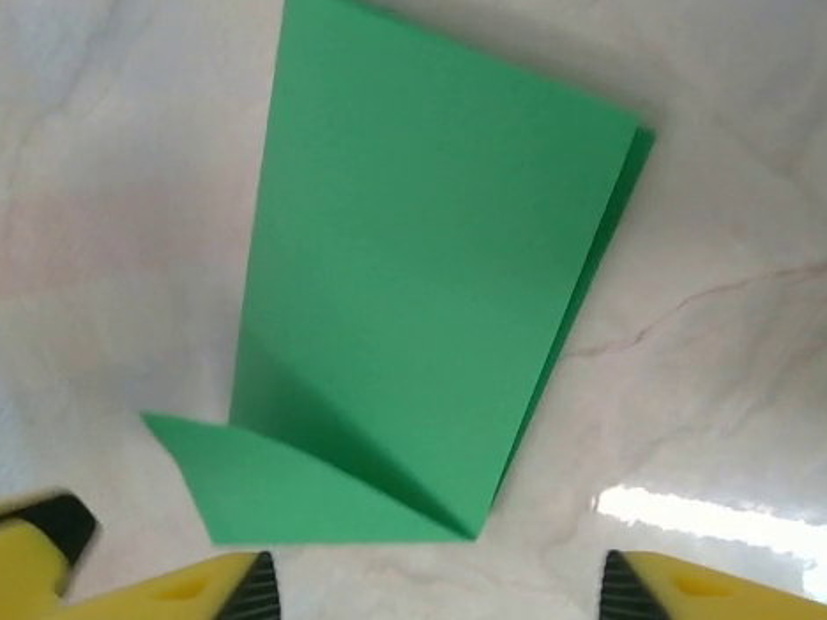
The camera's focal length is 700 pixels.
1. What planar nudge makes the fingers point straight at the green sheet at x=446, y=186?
0 cm to the right and 3 cm up in the tool frame.
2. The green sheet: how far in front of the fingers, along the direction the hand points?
The green sheet is 8 cm ahead.
